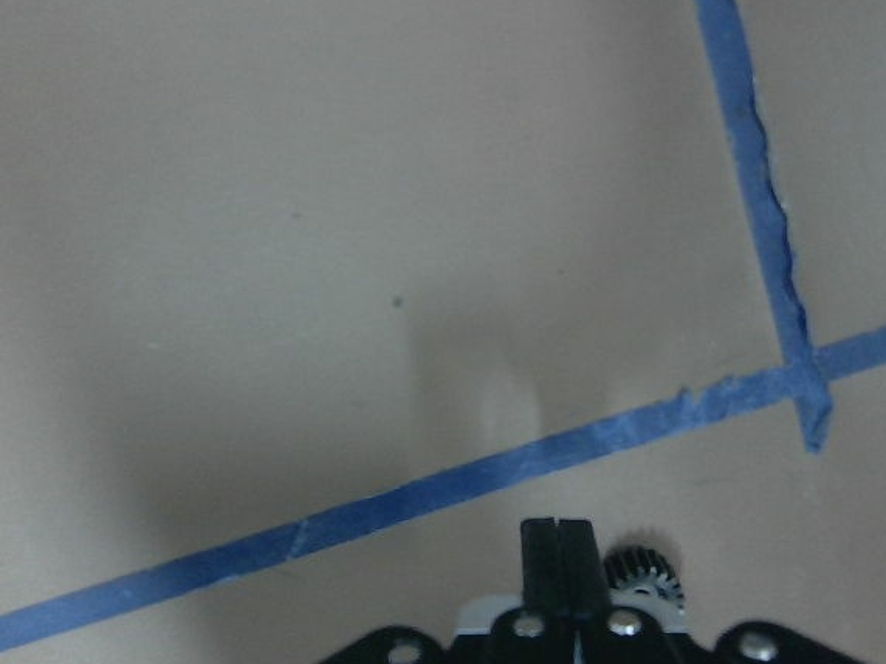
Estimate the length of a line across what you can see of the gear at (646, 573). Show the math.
Actual size: about 1.2 cm
Opposite edges: (641, 594), (654, 549)
Apparent size = sqrt((654 - 641)^2 + (594 - 549)^2) = 47 px
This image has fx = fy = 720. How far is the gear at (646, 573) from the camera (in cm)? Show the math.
Distance = focal length * actual size / apparent size = 720 * 1.2 / 47 = 18.4 cm
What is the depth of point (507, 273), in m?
0.178
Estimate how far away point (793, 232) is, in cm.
18.0
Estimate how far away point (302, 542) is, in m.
0.189
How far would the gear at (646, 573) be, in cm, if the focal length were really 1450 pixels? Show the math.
Distance = focal length * actual size / apparent size = 1450 * 1.2 / 47 = 37.0 cm
